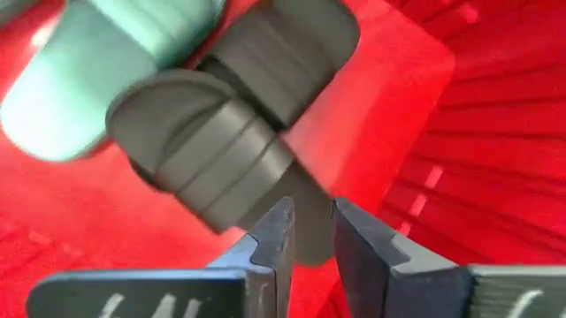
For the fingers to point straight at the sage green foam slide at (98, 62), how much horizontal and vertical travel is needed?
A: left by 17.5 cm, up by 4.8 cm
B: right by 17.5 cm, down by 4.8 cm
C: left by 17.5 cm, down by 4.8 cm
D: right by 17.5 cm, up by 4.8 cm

A

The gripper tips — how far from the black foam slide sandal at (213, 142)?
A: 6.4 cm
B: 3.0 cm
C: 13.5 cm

C

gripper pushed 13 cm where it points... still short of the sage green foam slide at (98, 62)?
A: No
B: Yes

B

